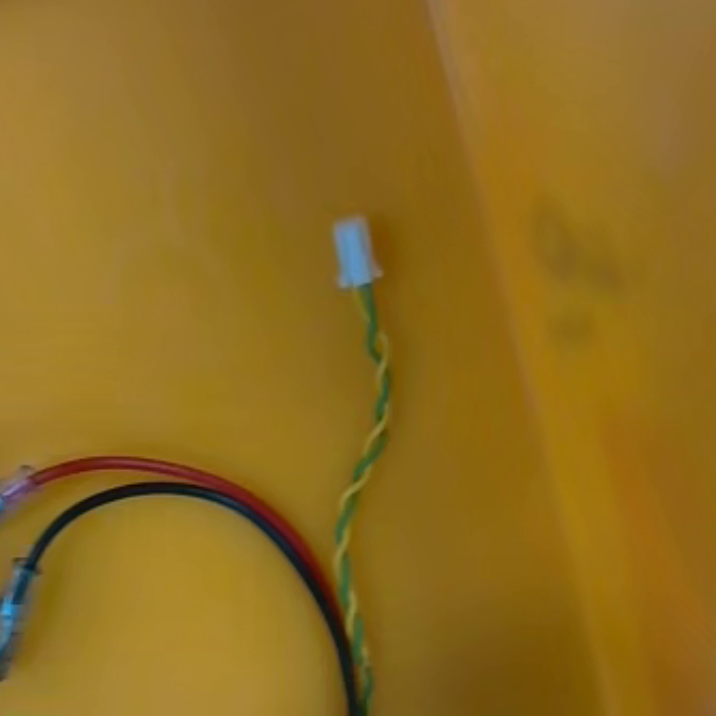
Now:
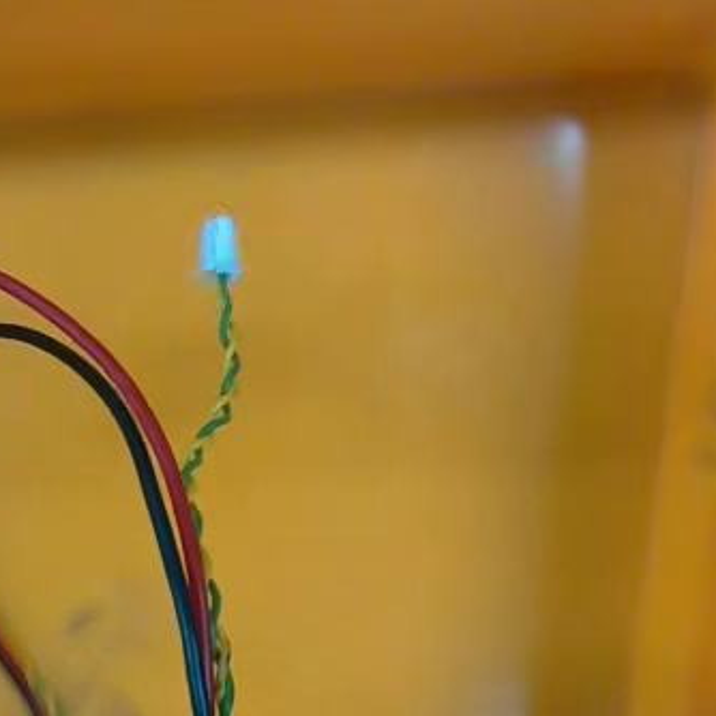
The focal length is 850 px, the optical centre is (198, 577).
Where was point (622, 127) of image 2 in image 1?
out of view
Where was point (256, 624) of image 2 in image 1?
out of view
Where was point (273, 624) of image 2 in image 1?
out of view
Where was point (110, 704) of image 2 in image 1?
out of view
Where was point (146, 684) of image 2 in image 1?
out of view
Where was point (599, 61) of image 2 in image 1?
out of view
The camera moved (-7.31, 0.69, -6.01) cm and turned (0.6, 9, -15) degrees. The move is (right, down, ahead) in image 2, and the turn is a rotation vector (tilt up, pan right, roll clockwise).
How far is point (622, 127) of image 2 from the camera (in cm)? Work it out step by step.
In image 1: out of view, so can't triangulate
Depth ~ 17.1 cm
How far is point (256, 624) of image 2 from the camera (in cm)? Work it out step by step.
In image 1: out of view, so can't triangulate
Depth ~ 20.5 cm
